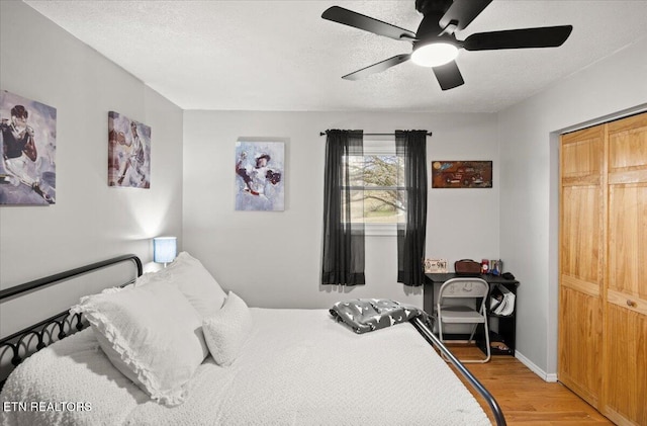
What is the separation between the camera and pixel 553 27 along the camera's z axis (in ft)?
5.24

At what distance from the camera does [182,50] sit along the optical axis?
253cm

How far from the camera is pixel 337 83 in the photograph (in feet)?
10.5

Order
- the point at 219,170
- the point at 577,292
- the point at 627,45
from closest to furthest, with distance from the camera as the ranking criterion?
the point at 627,45 → the point at 577,292 → the point at 219,170

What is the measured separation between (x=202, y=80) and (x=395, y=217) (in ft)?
7.99

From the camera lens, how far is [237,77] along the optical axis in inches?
121

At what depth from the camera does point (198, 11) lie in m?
2.02

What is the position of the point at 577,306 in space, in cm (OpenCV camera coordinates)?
(207, 76, 303)

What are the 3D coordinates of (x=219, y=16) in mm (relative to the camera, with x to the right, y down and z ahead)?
(-577, -1092, 2074)

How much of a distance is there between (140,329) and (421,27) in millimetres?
1907

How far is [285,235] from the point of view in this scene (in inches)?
167

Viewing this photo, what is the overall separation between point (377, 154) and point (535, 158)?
156 centimetres

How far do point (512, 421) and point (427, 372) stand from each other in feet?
4.19

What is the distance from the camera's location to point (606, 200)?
8.87ft

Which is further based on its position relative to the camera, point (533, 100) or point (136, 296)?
point (533, 100)

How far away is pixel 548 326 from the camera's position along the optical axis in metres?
3.28

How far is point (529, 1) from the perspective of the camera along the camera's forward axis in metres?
1.89

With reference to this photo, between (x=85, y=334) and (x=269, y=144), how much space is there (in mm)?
2773

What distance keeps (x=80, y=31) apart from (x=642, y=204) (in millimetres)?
3691

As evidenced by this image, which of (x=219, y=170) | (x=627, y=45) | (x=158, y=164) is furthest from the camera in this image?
(x=219, y=170)

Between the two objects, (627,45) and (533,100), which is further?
(533,100)

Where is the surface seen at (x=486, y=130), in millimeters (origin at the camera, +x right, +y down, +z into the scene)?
(1866, -948, 4258)

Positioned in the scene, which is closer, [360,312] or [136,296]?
[136,296]
